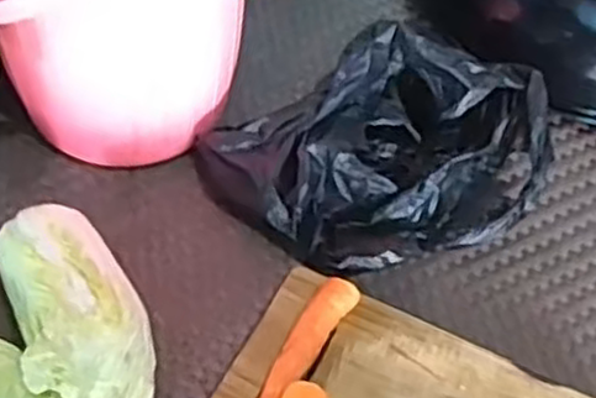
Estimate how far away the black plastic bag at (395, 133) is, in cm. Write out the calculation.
Opposite edges: (195, 149), (552, 149)
Real size ≈ 30.0 cm
Size in the image = 552 - 195 = 357 px
Focal length ≈ 870 px
Distance from the camera = focal length * real size / size in the image = 870 * 30.0 / 357 = 73.1 cm
